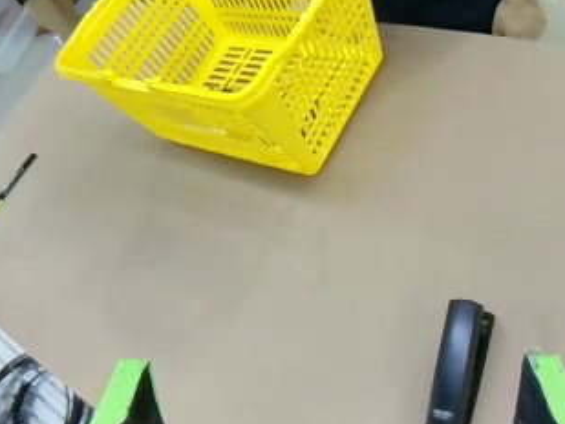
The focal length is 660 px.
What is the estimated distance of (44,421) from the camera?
0.945 m

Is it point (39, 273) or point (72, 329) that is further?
point (39, 273)

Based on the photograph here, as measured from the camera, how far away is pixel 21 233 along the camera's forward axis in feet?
3.165

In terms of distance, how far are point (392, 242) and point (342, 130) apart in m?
0.170

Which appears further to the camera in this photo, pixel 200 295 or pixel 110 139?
pixel 110 139

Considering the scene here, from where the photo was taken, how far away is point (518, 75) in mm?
697

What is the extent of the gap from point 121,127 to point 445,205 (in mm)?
534

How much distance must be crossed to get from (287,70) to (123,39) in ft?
1.043

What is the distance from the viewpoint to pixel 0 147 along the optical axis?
1130 mm

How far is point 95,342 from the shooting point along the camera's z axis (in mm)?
782

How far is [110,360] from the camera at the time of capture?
2.483 ft

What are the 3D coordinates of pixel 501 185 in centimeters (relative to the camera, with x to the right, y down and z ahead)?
(22.0, -2.5, 64.2)

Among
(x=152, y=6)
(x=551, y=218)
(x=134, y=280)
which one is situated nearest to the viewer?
(x=551, y=218)

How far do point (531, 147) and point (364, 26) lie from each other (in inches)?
9.09

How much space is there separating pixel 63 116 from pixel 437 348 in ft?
2.505

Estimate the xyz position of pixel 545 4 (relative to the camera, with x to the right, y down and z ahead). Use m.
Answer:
(0.845, -0.666, 1.951)

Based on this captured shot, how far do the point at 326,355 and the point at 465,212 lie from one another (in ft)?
0.646

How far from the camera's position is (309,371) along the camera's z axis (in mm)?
635

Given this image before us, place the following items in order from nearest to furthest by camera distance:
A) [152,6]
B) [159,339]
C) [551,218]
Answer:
[551,218] < [159,339] < [152,6]

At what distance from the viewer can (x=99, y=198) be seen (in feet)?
3.005

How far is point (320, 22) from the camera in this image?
25.49 inches

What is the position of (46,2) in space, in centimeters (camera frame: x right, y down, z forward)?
(-96.1, -82.7, 247.5)

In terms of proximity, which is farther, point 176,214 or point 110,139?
point 110,139
